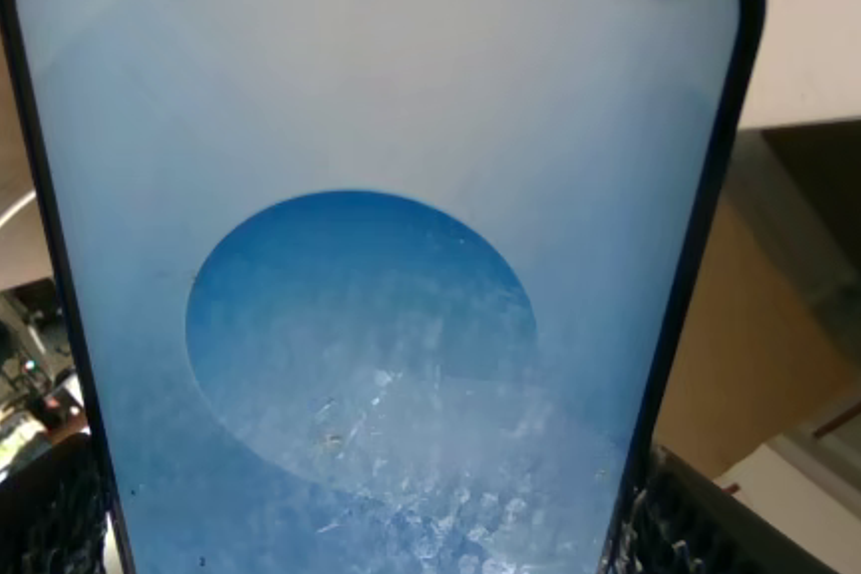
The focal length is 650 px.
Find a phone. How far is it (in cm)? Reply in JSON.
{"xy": [381, 112], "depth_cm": 6.8}
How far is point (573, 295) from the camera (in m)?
0.07
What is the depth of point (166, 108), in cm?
6.9
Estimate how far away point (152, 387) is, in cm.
8.3
